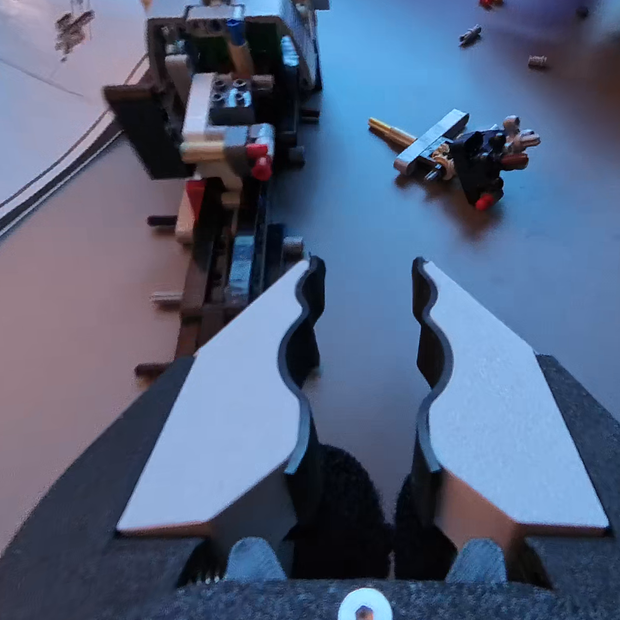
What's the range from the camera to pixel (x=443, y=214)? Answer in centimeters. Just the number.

20.2

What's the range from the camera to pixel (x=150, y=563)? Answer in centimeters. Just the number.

6.2

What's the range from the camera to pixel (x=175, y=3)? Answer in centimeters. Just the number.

18.7

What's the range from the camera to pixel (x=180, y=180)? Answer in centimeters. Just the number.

23.1

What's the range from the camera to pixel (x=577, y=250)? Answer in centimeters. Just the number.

18.5

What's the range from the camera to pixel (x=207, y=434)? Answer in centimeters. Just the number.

8.0

